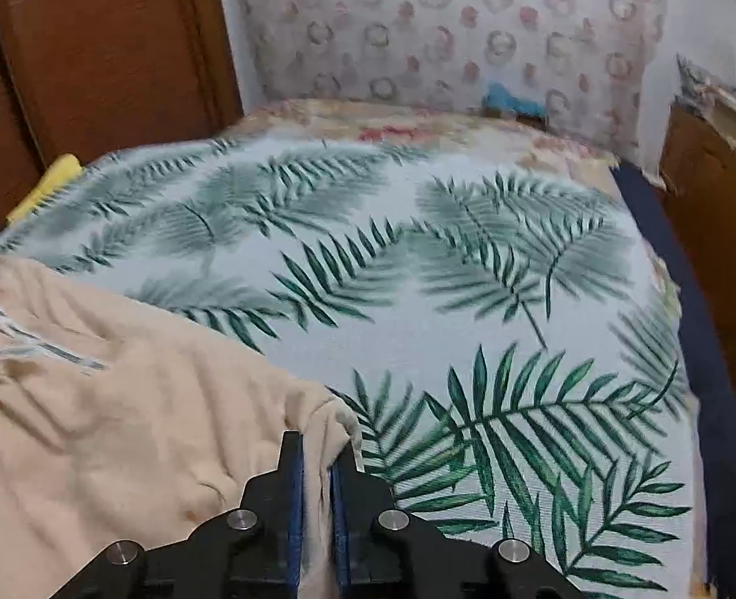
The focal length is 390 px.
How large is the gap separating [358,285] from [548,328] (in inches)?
5.13

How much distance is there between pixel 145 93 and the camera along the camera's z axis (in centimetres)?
97.2

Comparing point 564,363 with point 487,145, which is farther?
point 487,145

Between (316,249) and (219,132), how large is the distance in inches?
52.20

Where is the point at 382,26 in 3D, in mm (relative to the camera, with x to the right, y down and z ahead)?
(132, -1451, 1713)

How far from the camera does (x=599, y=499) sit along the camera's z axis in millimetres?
155

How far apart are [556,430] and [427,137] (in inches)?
46.91

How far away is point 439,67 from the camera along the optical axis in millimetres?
1795

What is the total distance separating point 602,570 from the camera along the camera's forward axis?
129mm

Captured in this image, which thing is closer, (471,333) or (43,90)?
(471,333)

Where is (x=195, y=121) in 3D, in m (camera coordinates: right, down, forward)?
(-0.592, -0.661, 1.214)

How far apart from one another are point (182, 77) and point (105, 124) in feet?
1.22

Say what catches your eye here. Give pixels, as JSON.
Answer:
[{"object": "leaf-print cover", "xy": [445, 319]}]

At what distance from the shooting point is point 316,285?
0.27 m

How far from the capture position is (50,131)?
27.23 inches

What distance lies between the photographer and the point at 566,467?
0.17m

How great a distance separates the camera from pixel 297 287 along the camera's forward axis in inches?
10.45

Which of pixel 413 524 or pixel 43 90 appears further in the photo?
pixel 43 90
